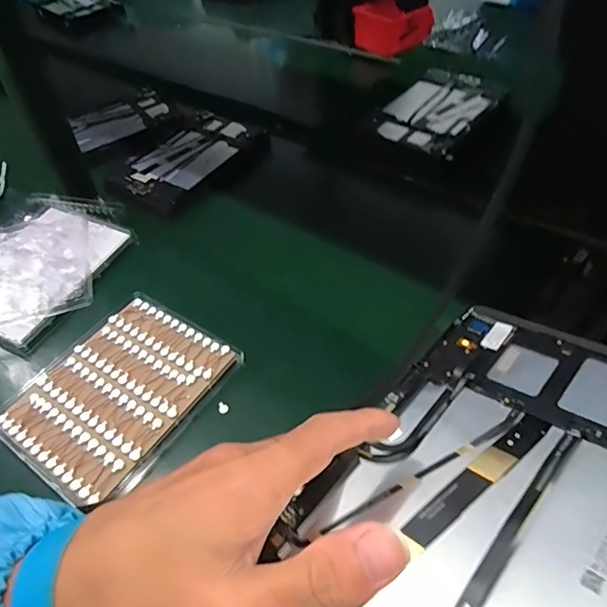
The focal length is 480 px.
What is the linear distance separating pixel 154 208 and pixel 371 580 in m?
0.628

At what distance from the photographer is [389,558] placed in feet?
0.542

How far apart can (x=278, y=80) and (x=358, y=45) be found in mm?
622

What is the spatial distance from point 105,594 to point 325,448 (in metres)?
0.097

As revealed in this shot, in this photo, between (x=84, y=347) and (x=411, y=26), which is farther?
(x=411, y=26)

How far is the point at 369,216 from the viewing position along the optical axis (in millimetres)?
840

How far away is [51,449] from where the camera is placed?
438 millimetres

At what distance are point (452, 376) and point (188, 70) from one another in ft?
5.657

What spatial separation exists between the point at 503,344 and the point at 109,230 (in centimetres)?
53.8

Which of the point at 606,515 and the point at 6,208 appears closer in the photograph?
the point at 606,515

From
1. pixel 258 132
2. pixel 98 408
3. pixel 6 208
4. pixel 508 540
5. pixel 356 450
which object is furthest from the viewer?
pixel 258 132

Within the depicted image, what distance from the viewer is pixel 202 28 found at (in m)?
1.528

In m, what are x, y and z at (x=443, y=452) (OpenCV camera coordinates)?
(0.071, 0.076, 0.251)

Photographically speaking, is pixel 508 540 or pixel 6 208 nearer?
pixel 508 540

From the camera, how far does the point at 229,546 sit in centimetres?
16.8

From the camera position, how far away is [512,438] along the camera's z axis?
0.249m

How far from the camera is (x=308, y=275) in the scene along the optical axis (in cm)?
62.5

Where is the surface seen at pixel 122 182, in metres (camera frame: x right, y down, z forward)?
(-0.283, -0.189, 0.742)

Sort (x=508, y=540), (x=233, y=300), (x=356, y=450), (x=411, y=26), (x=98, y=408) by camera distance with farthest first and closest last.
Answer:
(x=411, y=26) > (x=233, y=300) > (x=98, y=408) > (x=356, y=450) > (x=508, y=540)

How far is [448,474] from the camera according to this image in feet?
0.790

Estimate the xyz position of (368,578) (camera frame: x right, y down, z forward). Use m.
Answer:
(0.022, 0.093, 0.163)

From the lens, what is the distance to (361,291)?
640mm

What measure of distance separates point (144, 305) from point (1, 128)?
1.754 feet
